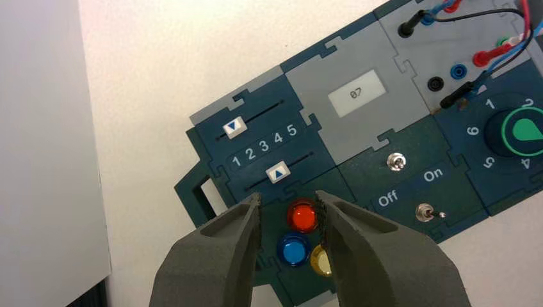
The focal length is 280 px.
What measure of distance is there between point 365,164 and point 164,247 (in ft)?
0.898

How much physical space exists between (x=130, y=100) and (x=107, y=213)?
0.504ft

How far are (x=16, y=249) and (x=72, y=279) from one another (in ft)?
0.253

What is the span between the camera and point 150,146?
14.20 inches

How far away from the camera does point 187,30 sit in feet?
1.164

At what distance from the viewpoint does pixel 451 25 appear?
0.251 meters

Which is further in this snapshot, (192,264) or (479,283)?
(479,283)

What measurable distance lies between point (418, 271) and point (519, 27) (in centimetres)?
29.5

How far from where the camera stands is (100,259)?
0.349 metres

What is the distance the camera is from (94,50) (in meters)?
0.363

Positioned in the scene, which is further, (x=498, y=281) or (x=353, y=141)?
(x=498, y=281)

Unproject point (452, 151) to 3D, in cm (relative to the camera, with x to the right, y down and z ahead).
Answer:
(16.7, -0.4, 25.3)

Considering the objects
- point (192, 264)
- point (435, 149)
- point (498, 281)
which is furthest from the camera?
point (498, 281)

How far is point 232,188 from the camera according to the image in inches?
10.47

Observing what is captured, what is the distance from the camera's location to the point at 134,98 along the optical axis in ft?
1.184

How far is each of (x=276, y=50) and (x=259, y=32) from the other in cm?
3.2

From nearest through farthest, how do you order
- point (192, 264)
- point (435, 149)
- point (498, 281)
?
point (192, 264) < point (435, 149) < point (498, 281)

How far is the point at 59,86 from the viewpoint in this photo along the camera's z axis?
315mm

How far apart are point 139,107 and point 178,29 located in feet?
0.373

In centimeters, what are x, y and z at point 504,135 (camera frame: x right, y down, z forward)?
(19.6, -1.7, 23.0)

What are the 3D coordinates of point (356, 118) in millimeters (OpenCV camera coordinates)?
(80, -35, 259)

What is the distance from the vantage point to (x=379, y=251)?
0.250ft

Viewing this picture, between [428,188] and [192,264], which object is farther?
[428,188]
